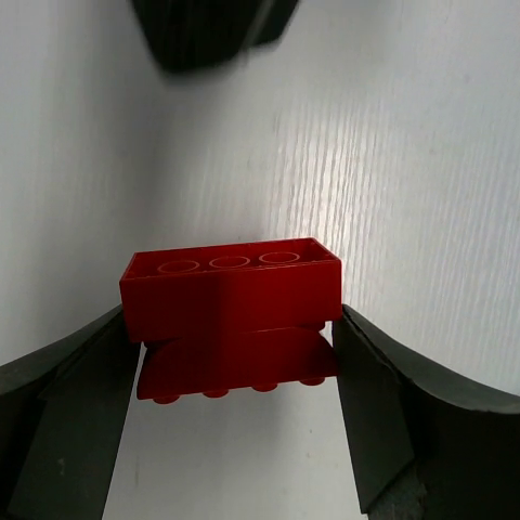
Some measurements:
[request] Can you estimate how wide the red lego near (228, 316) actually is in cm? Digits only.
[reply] 6.2
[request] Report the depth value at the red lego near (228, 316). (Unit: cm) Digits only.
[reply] 12.4
